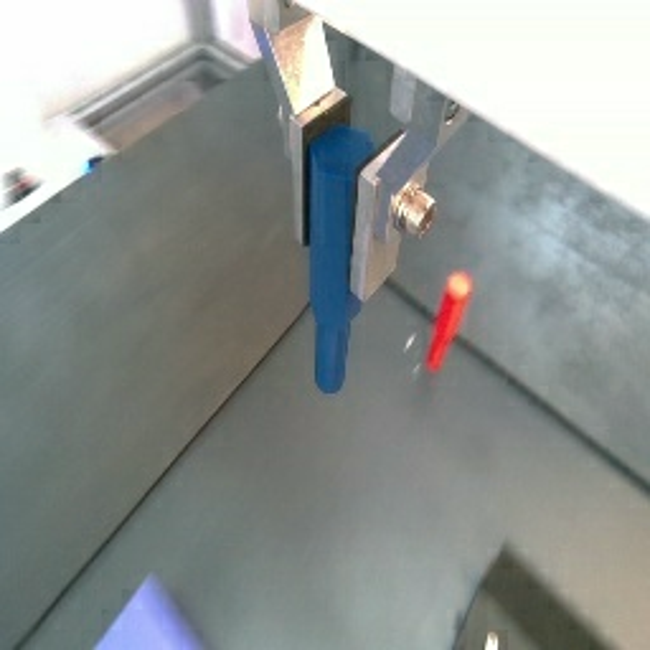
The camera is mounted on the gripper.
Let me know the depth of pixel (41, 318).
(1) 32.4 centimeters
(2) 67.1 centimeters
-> 1
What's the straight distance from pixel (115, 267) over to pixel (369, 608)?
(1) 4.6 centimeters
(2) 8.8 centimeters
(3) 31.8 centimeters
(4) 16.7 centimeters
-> 3
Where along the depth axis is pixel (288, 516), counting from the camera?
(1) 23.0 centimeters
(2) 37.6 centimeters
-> 2
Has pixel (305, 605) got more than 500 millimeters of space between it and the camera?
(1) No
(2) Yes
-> 1
